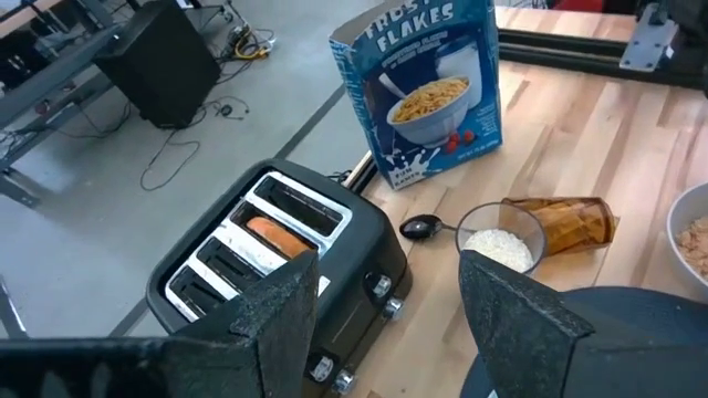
Q: Estimate how far from the lens the surface at (215, 86) is.
A: 2.62 m
Q: depth of the surface at (187, 224)
A: 1.91 m
Q: The surface at (559, 360) or the surface at (291, 142), which one's closer?
A: the surface at (559, 360)
